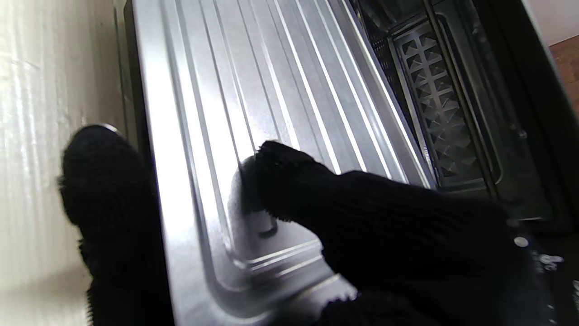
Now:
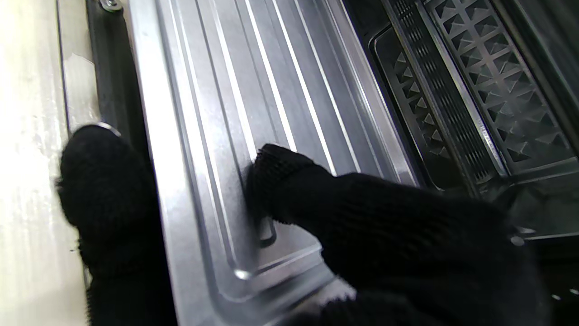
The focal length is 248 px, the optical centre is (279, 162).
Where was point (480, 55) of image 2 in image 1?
[430, 90]
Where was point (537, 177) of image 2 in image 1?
[458, 190]
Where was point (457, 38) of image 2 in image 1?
[415, 73]
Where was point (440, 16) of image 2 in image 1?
[405, 53]
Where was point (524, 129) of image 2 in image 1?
[453, 152]
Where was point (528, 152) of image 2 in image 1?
[454, 170]
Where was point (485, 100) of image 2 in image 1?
[429, 126]
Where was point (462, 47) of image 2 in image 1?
[418, 81]
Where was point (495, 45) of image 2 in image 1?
[441, 84]
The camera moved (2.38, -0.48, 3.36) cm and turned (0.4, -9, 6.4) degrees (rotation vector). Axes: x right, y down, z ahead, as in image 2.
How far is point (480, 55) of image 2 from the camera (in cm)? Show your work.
Same point in image 1: (430, 90)
Lens distortion: small
Without the rotation = (430, 90) rotated by (-0.4, 9, -6.4) degrees = (479, 63)
Disparity in y = 63 - 55 = 8 px, too small to triangulate
Depth ≈ 24.2 cm
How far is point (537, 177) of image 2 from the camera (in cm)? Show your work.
Same point in image 1: (458, 190)
Lens distortion: small
Without the rotation = (458, 190) rotated by (-0.4, 9, -6.4) degrees = (528, 170)
Disparity in x = 528 - 537 = -9 px, too small to triangulate
Depth ≈ 21.7 cm
